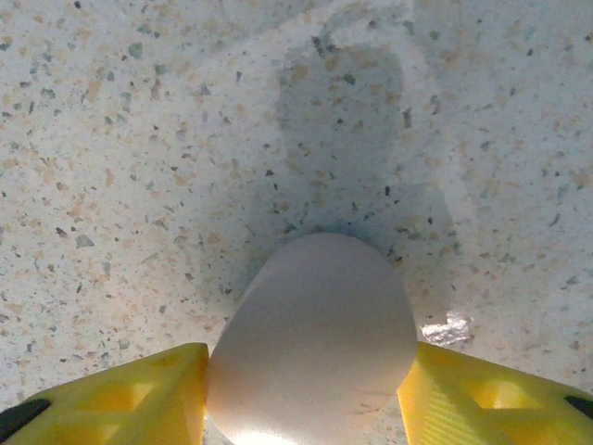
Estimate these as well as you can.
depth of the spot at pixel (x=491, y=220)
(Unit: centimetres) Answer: 9.1 cm.
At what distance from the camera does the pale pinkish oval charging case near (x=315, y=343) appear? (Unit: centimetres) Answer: 7.1 cm.
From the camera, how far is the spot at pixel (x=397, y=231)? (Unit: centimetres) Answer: 9.4 cm.
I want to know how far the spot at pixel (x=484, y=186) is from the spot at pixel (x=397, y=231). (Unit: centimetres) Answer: 2.3 cm.
